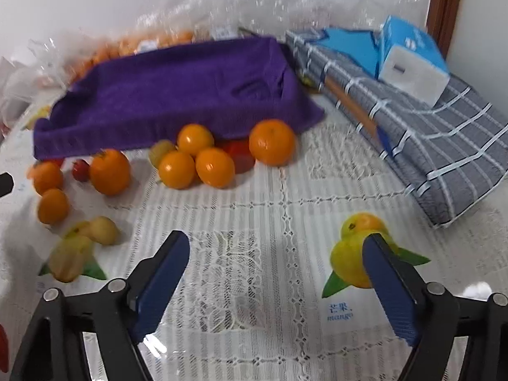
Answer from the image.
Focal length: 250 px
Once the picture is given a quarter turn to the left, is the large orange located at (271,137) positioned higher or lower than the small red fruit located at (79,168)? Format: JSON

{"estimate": "higher"}

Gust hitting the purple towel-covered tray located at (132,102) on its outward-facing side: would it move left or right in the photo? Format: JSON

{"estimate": "right"}

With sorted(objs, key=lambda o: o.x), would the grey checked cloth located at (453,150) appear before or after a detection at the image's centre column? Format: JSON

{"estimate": "after"}

